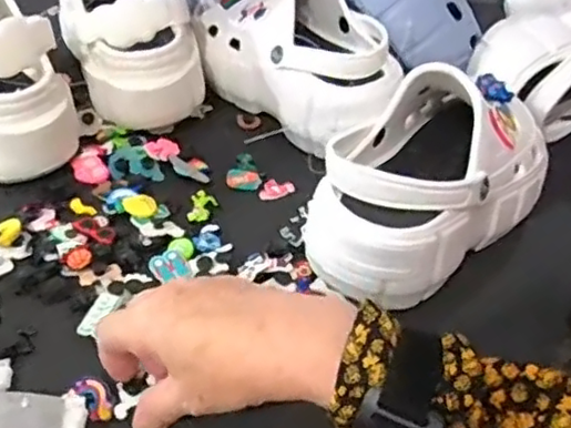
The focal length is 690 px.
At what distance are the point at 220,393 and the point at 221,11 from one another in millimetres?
435

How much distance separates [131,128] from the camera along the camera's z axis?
0.59 m

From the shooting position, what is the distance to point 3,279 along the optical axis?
0.45 meters

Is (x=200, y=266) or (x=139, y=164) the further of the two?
(x=139, y=164)

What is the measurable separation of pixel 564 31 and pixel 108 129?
1.335ft

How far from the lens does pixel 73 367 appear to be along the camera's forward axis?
0.40 metres

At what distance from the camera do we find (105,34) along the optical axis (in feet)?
1.88

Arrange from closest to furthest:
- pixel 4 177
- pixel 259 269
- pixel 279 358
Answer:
pixel 279 358, pixel 259 269, pixel 4 177

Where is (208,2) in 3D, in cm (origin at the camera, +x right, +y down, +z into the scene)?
(-7.5, -20.7, 67.5)

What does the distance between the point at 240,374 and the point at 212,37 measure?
417 mm

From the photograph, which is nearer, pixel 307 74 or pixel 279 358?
pixel 279 358

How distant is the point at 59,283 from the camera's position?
45.5 cm

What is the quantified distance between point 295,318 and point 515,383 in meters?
0.10

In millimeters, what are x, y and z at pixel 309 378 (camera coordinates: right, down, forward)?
(11, 74, 306)

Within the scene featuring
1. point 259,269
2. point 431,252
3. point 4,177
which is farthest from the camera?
point 4,177

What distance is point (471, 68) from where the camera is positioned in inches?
24.61

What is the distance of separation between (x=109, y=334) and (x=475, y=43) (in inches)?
17.66

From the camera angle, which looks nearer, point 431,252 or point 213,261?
point 431,252

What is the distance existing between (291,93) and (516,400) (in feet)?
1.13

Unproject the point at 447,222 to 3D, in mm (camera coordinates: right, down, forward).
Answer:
(99, 5, 424)

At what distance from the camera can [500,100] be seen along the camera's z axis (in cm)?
53.8

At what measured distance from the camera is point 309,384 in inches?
12.04

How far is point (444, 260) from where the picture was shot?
435mm
